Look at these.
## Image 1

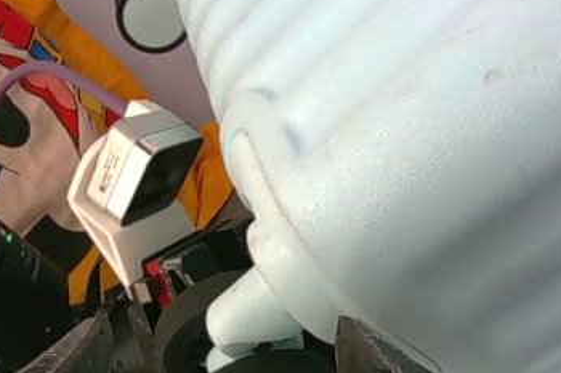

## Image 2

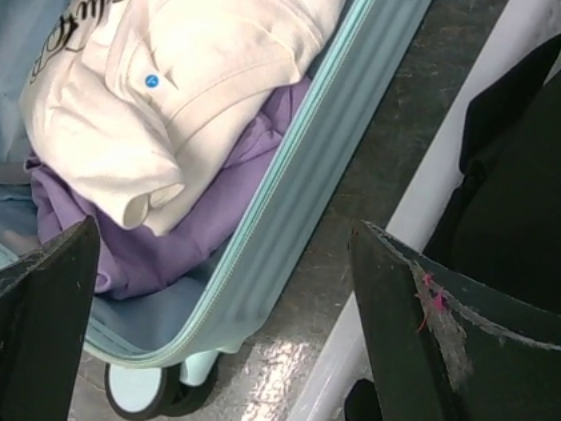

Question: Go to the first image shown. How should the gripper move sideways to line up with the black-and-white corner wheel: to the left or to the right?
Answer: left

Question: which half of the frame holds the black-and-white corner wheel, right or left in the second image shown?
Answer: left

